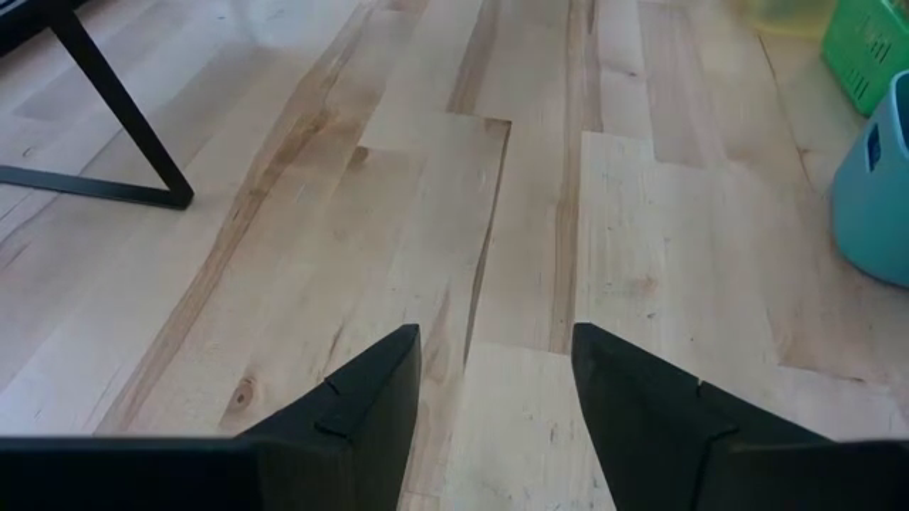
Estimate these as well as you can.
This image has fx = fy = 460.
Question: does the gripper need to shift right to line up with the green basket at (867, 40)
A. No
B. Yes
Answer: B

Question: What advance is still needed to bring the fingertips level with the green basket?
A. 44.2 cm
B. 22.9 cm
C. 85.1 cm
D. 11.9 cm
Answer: B

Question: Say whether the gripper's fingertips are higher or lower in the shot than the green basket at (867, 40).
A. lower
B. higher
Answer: A

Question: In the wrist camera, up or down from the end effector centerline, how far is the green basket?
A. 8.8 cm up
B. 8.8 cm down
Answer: A

